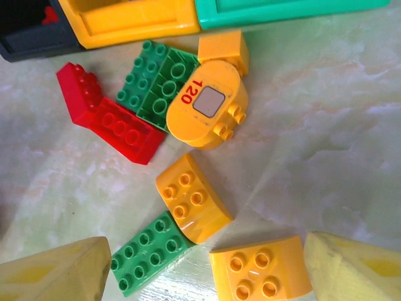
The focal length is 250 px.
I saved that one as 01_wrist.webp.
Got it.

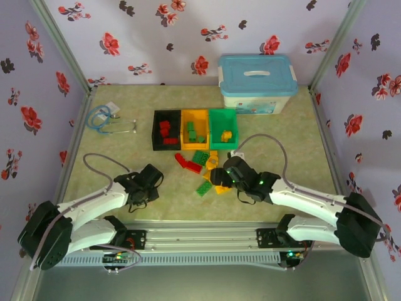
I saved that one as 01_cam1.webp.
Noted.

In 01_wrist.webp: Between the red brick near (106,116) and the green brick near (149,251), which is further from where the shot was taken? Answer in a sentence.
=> Between the green brick near (149,251) and the red brick near (106,116), the object deeper in the scene is the red brick.
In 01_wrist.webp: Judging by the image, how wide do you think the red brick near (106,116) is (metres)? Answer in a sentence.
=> To grasp the red brick near (106,116), the gripper must open about 0.033 m.
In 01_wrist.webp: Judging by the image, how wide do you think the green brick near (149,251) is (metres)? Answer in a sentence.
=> Side to side, the width of the green brick near (149,251) is about 0.031 m.
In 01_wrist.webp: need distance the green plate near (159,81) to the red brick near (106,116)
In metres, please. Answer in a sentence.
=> The 3D distance between the green plate near (159,81) and the red brick near (106,116) comes to 0.056 m.
